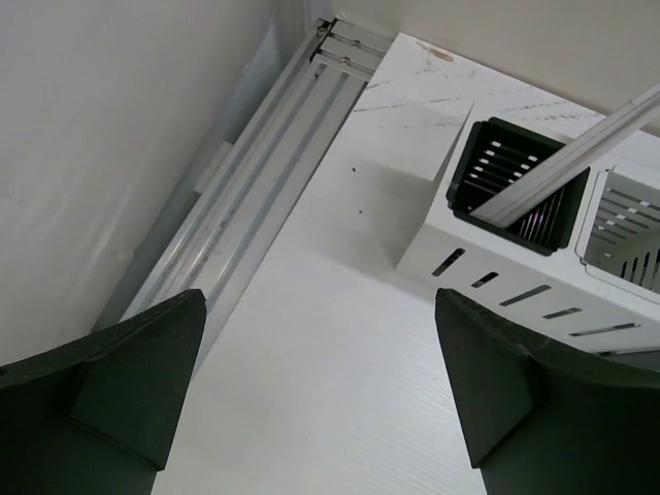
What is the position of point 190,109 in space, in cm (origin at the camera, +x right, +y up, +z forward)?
(-15.8, 15.9, 44.5)

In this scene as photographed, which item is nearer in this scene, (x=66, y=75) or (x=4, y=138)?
(x=4, y=138)

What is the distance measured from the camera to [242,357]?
0.36m

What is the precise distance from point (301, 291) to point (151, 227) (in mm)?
206

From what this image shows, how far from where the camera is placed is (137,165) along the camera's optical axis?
394 mm

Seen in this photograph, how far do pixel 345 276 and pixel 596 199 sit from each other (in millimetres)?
210

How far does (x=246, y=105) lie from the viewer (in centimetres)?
54.5

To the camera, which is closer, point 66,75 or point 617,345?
point 66,75

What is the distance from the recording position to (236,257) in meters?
0.40

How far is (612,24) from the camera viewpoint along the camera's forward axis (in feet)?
1.20

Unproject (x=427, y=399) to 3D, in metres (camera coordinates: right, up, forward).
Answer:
(0.083, -0.128, 0.352)

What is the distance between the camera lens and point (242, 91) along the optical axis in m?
0.54

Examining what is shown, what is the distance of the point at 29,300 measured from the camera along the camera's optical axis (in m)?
0.33

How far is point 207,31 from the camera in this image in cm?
42.1

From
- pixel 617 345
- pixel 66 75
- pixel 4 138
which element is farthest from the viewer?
pixel 617 345

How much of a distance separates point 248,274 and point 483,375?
31.5 centimetres

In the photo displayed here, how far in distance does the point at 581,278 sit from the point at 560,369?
0.710ft

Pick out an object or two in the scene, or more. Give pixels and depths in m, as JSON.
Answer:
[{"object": "white bench", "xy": [309, 434], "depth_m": 0.342}]
